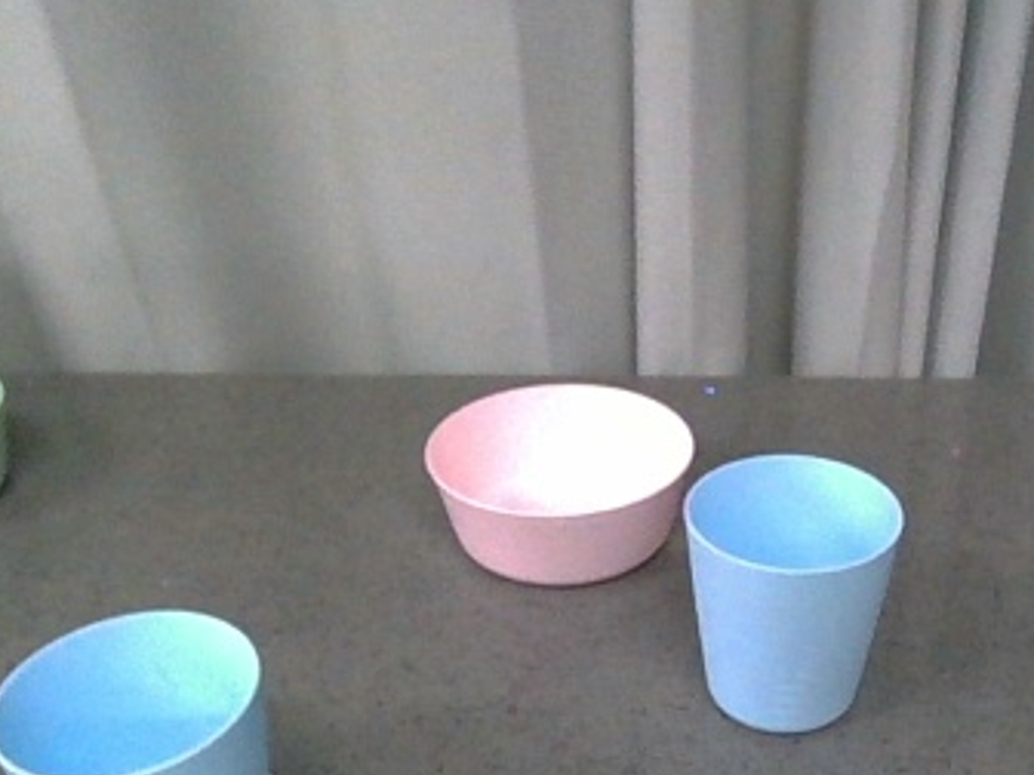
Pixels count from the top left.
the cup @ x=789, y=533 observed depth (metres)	0.476
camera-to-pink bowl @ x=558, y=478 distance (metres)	0.605
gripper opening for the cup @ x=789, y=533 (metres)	0.065
